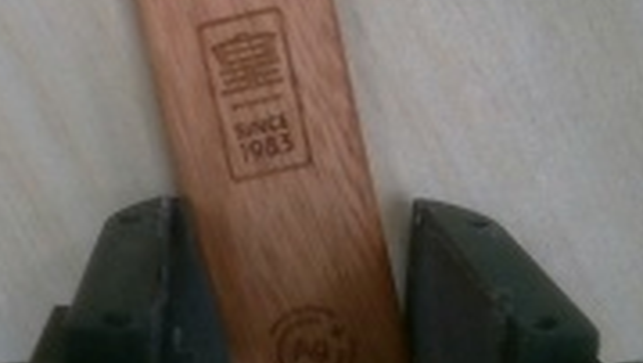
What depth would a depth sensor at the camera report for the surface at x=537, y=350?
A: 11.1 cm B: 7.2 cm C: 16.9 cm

B

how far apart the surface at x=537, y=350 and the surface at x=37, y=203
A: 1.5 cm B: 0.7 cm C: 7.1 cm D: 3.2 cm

C

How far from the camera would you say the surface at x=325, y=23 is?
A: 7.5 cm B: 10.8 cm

B

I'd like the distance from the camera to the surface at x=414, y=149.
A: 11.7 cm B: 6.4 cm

A

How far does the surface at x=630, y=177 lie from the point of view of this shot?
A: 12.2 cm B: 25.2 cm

A

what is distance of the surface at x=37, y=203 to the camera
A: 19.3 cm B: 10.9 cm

B

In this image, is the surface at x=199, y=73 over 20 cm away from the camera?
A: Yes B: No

B

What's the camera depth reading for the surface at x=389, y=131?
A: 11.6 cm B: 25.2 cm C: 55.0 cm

A

